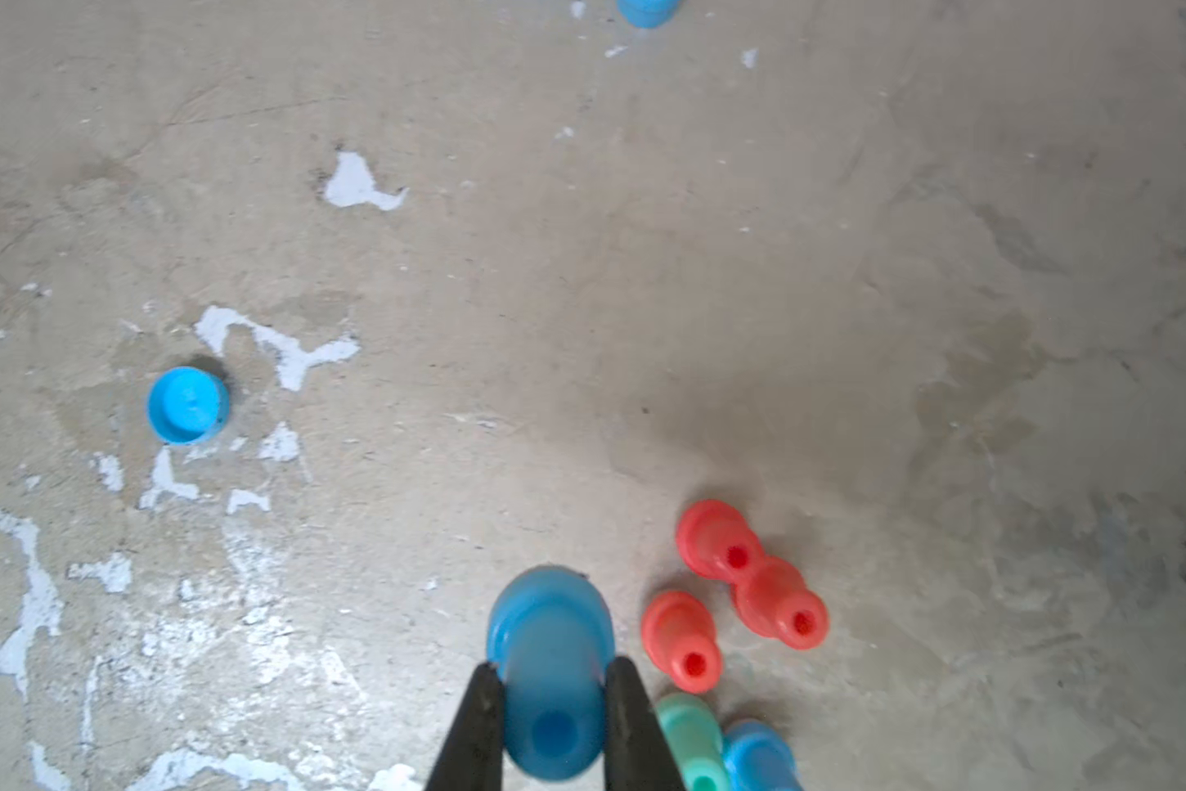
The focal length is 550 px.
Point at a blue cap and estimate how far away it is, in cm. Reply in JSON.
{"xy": [186, 406], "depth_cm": 20.7}
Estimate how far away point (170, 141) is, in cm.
21.5
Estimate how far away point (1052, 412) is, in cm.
21.6
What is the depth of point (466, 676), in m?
0.204
